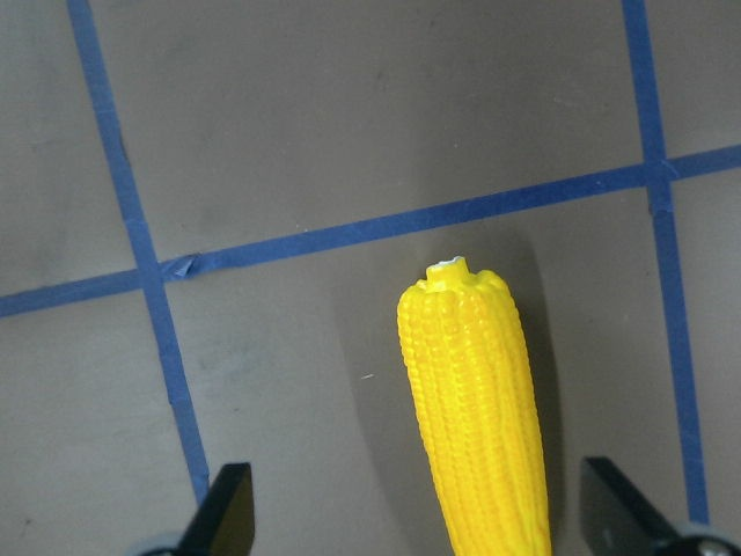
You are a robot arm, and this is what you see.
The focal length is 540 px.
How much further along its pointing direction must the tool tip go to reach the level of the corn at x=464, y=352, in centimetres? 5 cm
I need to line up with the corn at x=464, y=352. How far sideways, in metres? right 0.02 m
